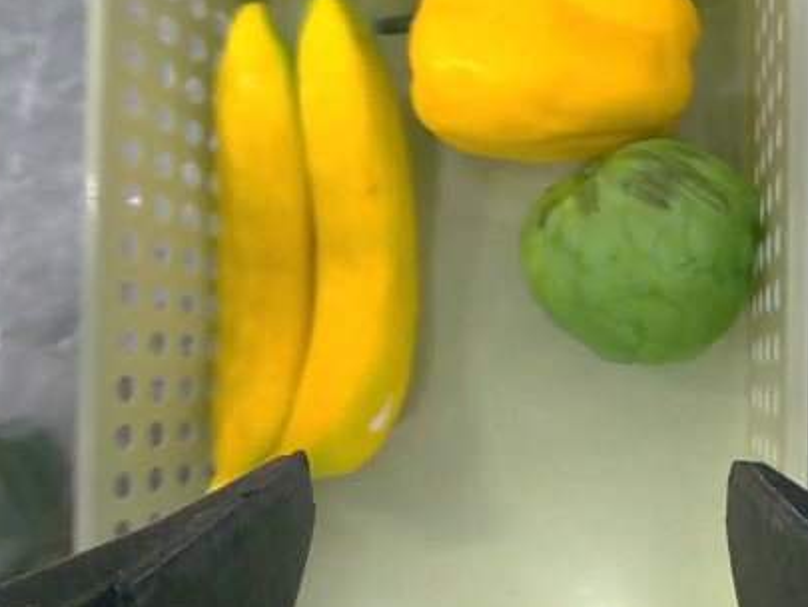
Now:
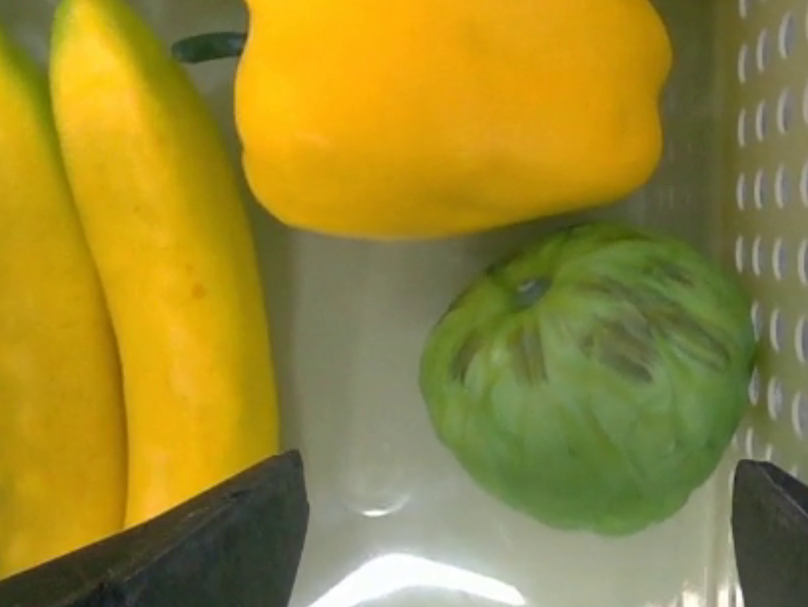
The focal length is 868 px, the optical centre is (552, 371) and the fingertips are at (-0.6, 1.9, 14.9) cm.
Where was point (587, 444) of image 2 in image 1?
[624, 251]
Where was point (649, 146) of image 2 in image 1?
[682, 86]
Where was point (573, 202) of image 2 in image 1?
[626, 122]
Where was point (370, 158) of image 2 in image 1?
[492, 85]
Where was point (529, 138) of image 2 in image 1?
[595, 68]
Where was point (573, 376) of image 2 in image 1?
[618, 209]
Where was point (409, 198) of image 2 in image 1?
[518, 114]
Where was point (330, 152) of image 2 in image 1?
[468, 75]
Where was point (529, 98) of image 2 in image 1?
[596, 43]
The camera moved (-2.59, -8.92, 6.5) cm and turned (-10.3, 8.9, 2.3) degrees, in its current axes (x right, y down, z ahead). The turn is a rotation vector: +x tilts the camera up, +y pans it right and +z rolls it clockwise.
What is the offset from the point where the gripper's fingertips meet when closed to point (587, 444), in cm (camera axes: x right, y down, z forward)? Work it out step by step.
Same point in image 1: (624, 251)
Lens distortion: small
With the camera's turn undone = (624, 251) rotated by (10.3, -8.9, -2.3) degrees = (480, 86)
Parallax in y = 86 - 444 = -358 px
Pixels from centre = 86 - 371 = -285 px
Depth = (focal length × move down - pixels from centre × move ahead) / parallax = (868 × (-8.92) - (-285) × 6.5) / (-358) = (-7742.56 - (-1852.5)) / (-358) = -5890.06 / (-358) = 16.5 cm
Right of the camera = (x - centre x) × depth / focal length = (587 - 552) × 16.5 / 868 = 0.7 cm
Down from the camera = (y - centre y) × depth / focal length = (444 - 371) × 16.5 / 868 = 1.4 cm
From the fingertips = (right, down, depth) - fingertips = (0.7, 1.4, 16.5) - (-0.6, 1.9, 14.9) = (1.3, -0.5, 1.6) cm
Between the fingers? maybe
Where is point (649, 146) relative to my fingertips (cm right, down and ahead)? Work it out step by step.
Same point in image 1: (682, 86)
Lens distortion: small
With the camera's turn undone = (682, 86) rotated by (10.3, -8.9, -2.3) degrees = (535, -99)
Parallax in y = -99 - 146 = -245 px
Pixels from centre = -99 - 371 = -470 px
Depth = (focal length × move down - pixels from centre × move ahead) / parallax = (868 × (-8.92) - (-470) × 6.5) / (-245) = (-7742.56 - (-3055)) / (-245) = -4687.56 / (-245) = 19.1 cm
Right of the camera = (x - centre x) × depth / focal length = (649 - 552) × 19.1 / 868 = 2.1 cm
Down from the camera = (y - centre y) × depth / focal length = (146 - 371) × 19.1 / 868 = -5.0 cm
From the fingertips = (right, down, depth) - fingertips = (2.1, -5.0, 19.1) - (-0.6, 1.9, 14.9) = (2.7, -6.9, 4.2) cm
Between the fingers? no
